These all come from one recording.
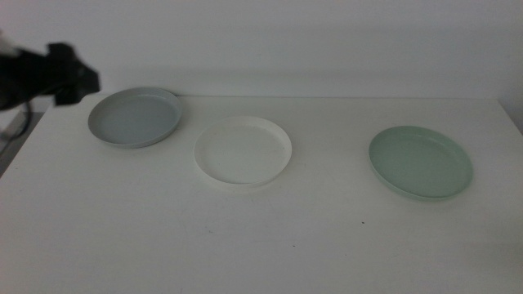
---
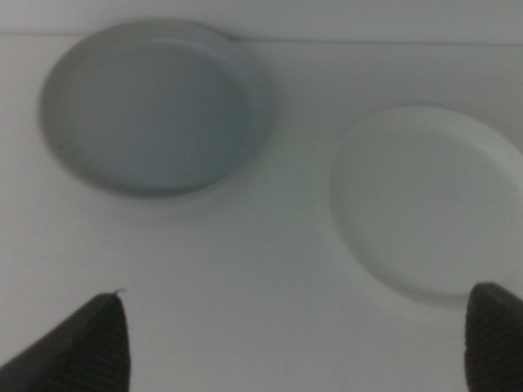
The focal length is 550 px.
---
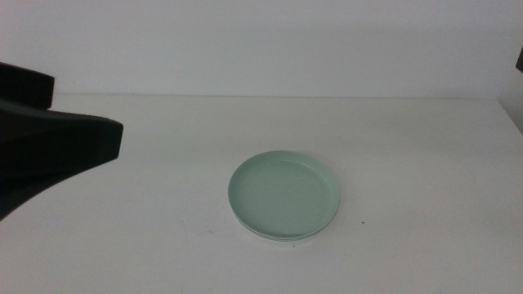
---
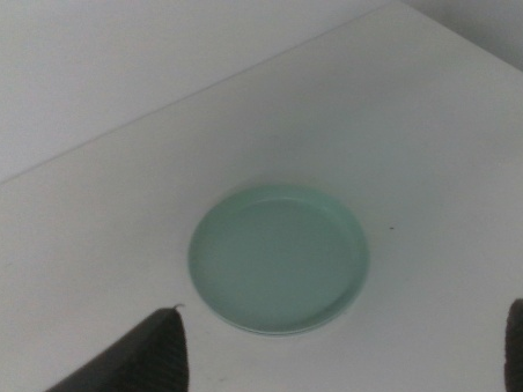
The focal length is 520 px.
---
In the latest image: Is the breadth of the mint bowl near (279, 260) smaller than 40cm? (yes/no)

Yes.

